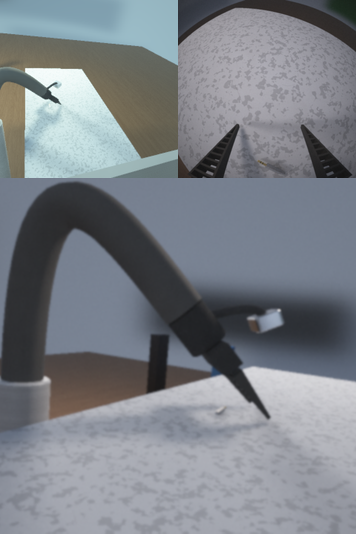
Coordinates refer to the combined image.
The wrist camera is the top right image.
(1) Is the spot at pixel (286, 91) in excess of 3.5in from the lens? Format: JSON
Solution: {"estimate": true}
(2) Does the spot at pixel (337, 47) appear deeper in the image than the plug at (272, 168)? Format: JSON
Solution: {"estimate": true}
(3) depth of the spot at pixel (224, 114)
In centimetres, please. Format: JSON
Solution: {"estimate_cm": 13.5}
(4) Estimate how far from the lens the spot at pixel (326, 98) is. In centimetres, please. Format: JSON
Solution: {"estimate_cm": 13.8}
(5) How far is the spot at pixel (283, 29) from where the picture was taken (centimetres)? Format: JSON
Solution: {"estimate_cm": 23.0}
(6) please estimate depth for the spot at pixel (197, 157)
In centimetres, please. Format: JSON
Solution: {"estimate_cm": 9.9}
